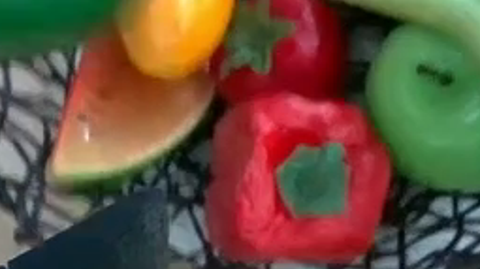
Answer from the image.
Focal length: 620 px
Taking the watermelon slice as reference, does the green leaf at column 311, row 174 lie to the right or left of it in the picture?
right

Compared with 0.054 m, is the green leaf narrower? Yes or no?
yes

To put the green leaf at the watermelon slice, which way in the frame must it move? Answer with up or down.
up

